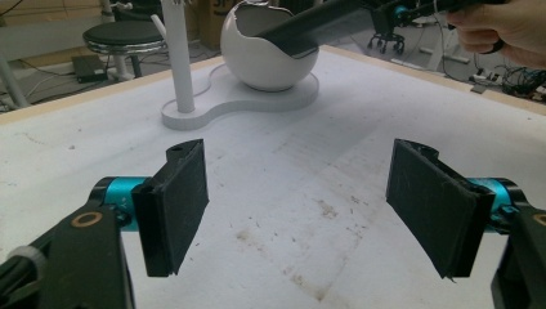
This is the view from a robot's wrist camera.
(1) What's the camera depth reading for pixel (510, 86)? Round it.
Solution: 227 cm
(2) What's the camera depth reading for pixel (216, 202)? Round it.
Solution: 24 cm
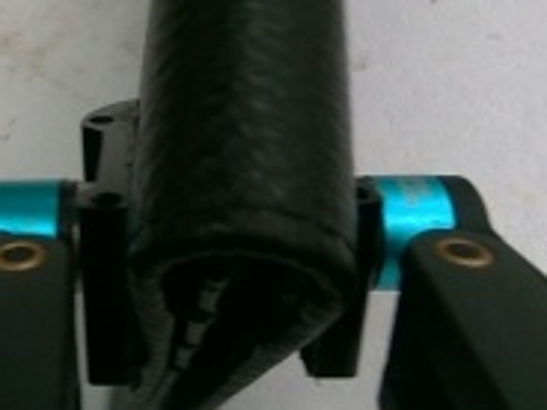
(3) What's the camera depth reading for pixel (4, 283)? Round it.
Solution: 7 cm
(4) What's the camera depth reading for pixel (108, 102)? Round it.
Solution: 17 cm
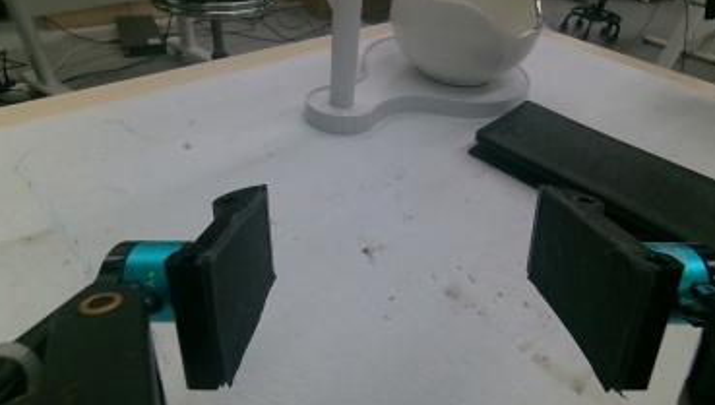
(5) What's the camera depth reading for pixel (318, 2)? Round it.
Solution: 253 cm
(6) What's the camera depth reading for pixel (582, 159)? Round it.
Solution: 30 cm
